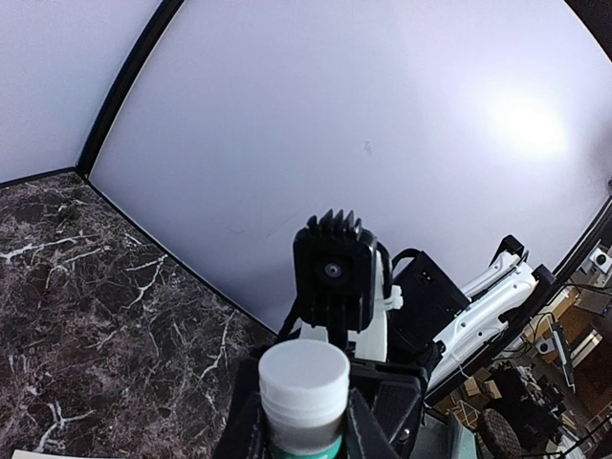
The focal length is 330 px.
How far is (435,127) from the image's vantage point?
0.55 m

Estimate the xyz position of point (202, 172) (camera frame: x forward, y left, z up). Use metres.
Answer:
(0.641, 0.194, 0.118)

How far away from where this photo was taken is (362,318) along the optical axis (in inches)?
6.14

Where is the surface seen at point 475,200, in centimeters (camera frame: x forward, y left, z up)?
(56.8, -34.3, 5.9)

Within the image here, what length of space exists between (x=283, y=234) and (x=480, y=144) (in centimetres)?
42.3

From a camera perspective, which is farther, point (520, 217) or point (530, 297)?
point (520, 217)

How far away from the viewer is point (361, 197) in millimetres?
604

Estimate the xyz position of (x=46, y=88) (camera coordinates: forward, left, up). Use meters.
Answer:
(0.421, 0.442, 0.250)

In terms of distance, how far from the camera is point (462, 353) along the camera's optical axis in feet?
1.40

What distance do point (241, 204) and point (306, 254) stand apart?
51.4cm

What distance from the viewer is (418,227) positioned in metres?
0.60

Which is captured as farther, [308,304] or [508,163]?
[508,163]

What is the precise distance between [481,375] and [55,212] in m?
3.88

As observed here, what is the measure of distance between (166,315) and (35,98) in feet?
1.47

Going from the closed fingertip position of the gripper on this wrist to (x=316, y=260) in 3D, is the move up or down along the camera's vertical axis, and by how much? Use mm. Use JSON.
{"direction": "up", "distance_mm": 41}

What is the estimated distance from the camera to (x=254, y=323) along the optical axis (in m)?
0.63

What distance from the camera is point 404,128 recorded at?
1.825 ft

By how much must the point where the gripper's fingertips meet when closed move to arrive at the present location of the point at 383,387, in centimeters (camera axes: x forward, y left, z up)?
(5.1, -3.9, -2.2)

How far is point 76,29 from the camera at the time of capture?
39.0 centimetres

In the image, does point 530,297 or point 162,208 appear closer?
point 530,297

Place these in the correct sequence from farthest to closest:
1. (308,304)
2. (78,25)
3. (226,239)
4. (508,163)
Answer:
(226,239), (508,163), (78,25), (308,304)

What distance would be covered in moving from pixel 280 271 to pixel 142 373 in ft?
1.17

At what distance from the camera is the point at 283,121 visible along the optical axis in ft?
1.93

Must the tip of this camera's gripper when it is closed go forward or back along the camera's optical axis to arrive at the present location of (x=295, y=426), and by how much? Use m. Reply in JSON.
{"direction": "back", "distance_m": 0.019}

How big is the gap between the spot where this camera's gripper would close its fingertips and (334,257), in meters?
0.07

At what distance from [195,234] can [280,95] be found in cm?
33.7

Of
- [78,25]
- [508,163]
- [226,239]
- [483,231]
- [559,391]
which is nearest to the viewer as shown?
[78,25]
